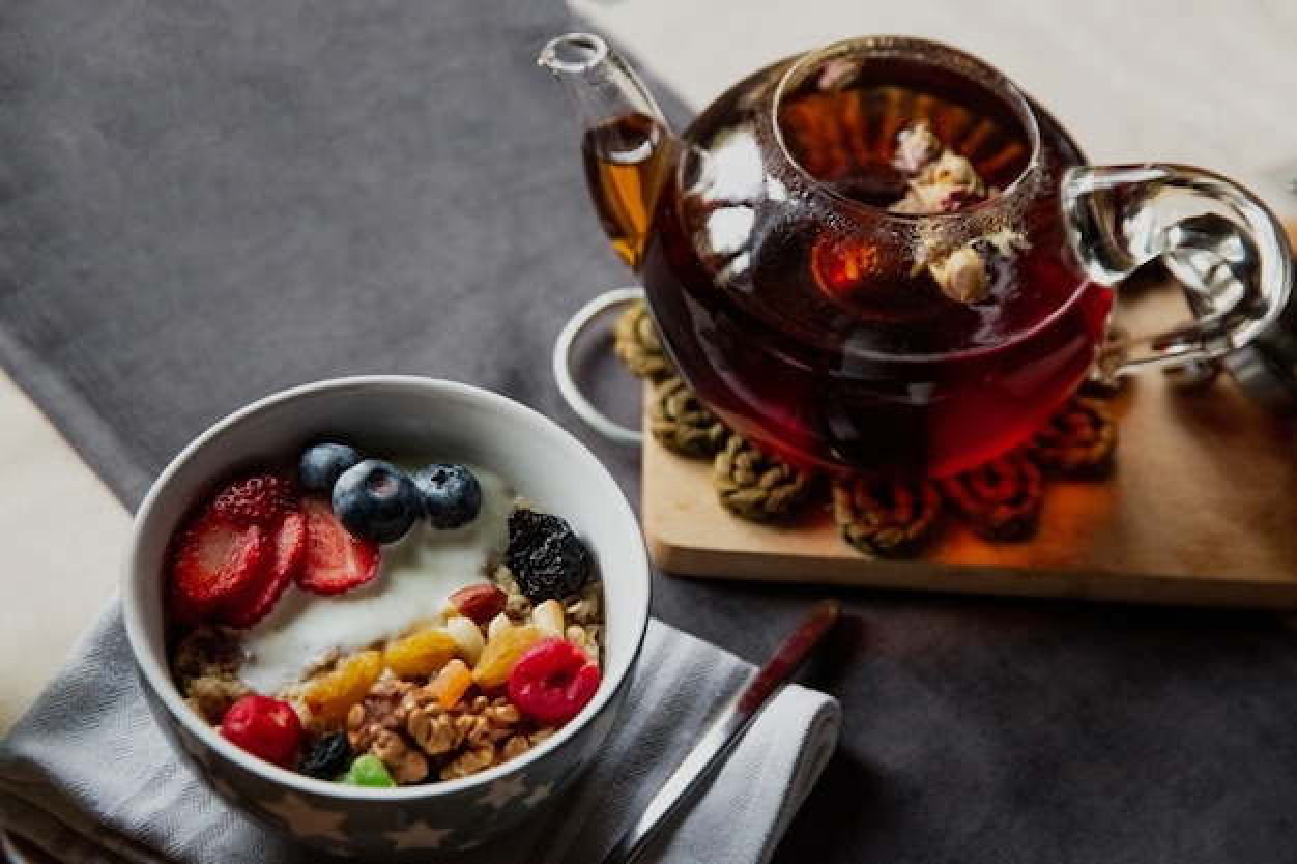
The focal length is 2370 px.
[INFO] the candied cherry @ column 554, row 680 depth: 24 inches
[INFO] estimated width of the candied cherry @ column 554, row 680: 1 inch
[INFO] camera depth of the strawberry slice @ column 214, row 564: 25 inches
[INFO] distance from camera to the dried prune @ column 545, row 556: 25 inches
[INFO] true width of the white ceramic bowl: 5 inches
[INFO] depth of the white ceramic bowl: 26 inches
